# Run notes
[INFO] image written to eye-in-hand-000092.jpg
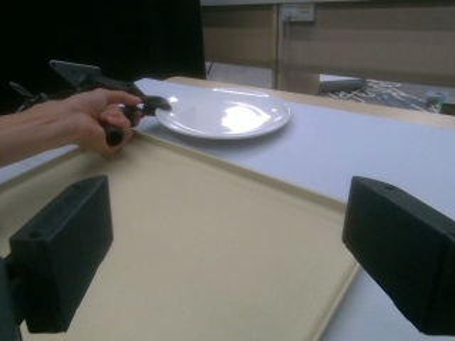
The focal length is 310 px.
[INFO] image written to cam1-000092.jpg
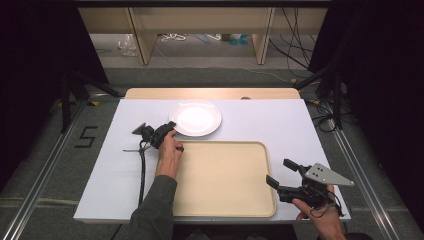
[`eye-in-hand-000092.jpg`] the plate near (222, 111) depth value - 52.4 centimeters
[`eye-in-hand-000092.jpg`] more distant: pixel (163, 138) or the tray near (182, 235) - pixel (163, 138)
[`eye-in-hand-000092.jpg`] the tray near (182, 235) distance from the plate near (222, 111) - 29.1 centimeters
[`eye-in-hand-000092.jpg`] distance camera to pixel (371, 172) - 35.1 centimeters
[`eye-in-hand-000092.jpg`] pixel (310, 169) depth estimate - 36.4 centimeters
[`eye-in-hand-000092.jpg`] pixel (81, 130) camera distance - 34.9 centimeters
